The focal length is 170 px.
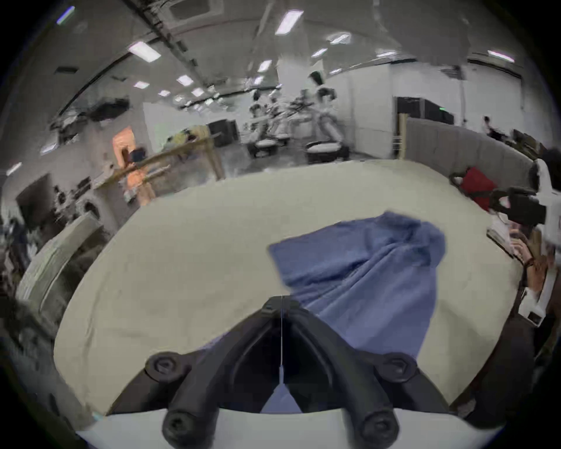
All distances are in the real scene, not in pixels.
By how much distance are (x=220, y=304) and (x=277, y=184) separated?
19.64 inches

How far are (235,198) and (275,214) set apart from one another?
209 mm

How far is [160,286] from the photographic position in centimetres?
29.2

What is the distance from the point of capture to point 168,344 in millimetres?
190

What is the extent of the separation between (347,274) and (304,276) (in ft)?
0.252

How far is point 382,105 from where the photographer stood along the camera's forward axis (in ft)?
6.497

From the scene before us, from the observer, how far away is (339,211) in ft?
1.442

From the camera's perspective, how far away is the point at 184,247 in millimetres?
395

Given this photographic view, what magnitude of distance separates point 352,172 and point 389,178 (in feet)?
0.561

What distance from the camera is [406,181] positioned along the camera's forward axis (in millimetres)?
586

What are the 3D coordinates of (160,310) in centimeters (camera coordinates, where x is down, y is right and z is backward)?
(16.8, -23.6, -24.2)

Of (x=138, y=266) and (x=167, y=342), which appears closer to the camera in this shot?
(x=167, y=342)

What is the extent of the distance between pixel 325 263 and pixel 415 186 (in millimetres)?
596

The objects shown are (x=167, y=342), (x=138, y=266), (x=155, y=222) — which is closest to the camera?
(x=167, y=342)

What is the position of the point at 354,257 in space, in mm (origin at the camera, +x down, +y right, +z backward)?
(61, 141, -295)

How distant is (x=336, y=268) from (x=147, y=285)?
1.365ft

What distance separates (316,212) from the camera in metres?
0.448

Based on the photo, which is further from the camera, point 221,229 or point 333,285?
point 221,229

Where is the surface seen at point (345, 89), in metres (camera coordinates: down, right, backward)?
(-2.820, 1.342, -2.510)

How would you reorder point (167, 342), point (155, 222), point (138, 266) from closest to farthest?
1. point (167, 342)
2. point (138, 266)
3. point (155, 222)

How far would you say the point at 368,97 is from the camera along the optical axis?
213.3 centimetres

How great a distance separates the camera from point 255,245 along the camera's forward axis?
1.217 feet

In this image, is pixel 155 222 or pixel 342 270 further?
pixel 155 222
